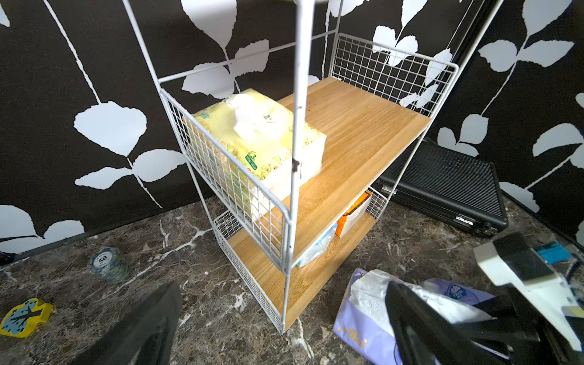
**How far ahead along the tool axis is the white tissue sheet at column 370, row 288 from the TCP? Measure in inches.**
5.2

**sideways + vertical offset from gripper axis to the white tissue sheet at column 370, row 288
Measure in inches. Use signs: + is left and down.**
(-4.7, 6.9)

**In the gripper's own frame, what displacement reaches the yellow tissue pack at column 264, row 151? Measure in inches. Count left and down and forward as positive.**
(0.7, -1.1, 4.1)

